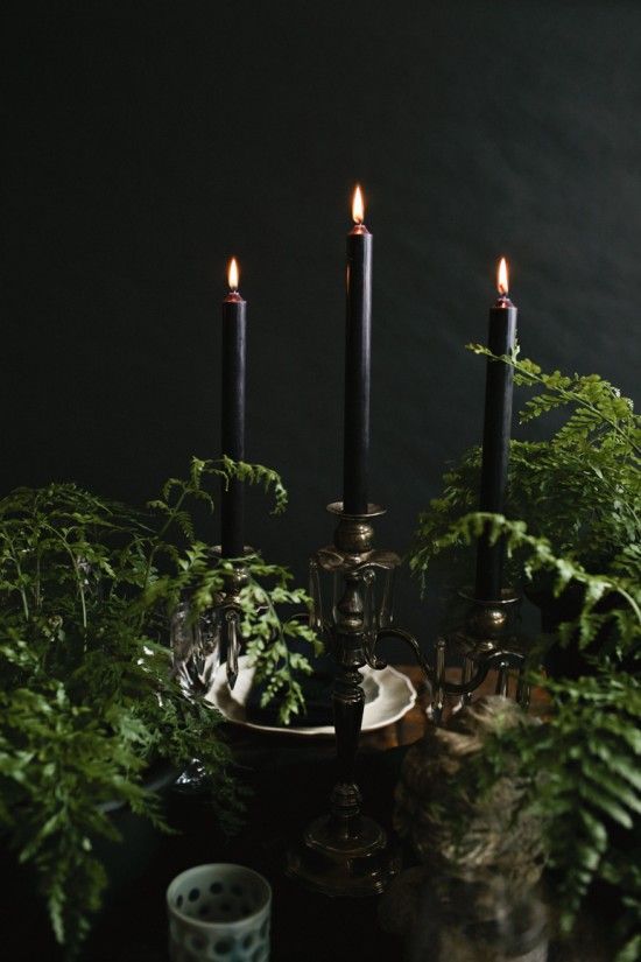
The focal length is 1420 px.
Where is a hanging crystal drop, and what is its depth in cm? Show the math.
Location: (210, 645)
Edge pixels: (208, 689), (210, 609)
Size in pixels = sqrt((210 - 208)^2 + (689 - 609)^2) = 80 px
Actual size ≈ 6.7 cm
Distance from the camera = focal length * actual size / size in pixels = 1420 * 6.7 / 80 = 118.9 cm
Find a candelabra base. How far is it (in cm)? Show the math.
Location: (344, 859)
Edge pixels: (287, 857), (400, 861)
Size in pixels = sqrt((400 - 287)^2 + (861 - 857)^2) = 113 px
Actual size ≈ 9.1 cm
Distance from the camera = focal length * actual size / size in pixels = 1420 * 9.1 / 113 = 114.4 cm
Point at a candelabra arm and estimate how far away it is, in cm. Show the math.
Location: (432, 671)
Edge pixels: (377, 636), (483, 681)
Size in pixels = sqrt((483 - 377)^2 + (681 - 636)^2) = 115 px
Actual size ≈ 8.8 cm
Distance from the camera = focal length * actual size / size in pixels = 1420 * 8.8 / 115 = 108.7 cm
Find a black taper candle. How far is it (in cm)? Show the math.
Location: (497, 436)
Edge pixels: (487, 599), (504, 259)
Size in pixels = sqrt((504 - 487)^2 + (599 - 259)^2) = 340 px
Actual size ≈ 25.8 cm
Distance from the camera = focal length * actual size / size in pixels = 1420 * 25.8 / 340 = 107.8 cm
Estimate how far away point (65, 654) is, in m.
1.10
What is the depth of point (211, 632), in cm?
118.4
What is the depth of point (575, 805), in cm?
89.3
